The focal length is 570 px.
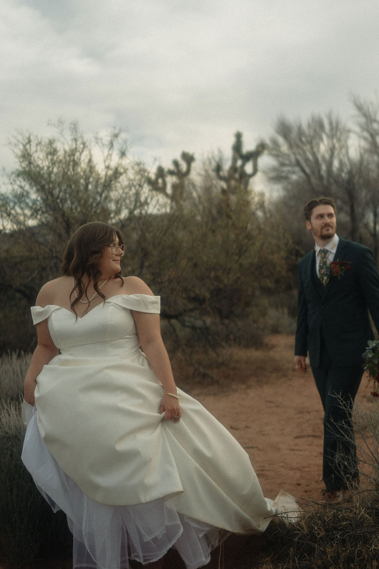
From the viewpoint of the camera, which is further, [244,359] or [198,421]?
[244,359]

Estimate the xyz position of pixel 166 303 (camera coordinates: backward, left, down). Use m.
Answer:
(-9.58, 0.38, 0.31)

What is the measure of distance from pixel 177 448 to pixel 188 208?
27.6 feet

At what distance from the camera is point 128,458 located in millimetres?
2686

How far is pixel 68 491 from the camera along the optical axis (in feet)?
9.53

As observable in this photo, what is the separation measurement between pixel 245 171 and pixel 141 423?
2255cm

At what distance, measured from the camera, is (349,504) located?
3.35 meters

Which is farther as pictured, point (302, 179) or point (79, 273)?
point (302, 179)

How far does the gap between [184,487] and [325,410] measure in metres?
1.64

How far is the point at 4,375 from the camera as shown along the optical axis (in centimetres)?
620

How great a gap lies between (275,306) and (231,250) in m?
7.16

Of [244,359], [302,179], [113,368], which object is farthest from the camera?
[302,179]

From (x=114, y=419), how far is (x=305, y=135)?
67.7ft

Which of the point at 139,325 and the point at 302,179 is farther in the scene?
the point at 302,179

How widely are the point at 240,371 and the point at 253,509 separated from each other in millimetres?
6910

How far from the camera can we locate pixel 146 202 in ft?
30.5

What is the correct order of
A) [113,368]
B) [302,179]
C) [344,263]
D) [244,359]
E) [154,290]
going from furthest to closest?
[302,179]
[244,359]
[154,290]
[344,263]
[113,368]

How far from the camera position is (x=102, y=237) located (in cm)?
310

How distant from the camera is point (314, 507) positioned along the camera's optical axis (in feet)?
11.2

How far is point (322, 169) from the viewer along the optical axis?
21371 mm

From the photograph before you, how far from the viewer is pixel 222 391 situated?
8.76m

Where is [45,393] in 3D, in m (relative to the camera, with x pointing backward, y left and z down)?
(-2.91, 0.73, 0.56)

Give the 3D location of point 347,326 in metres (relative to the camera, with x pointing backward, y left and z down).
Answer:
(-4.07, -1.13, 0.30)
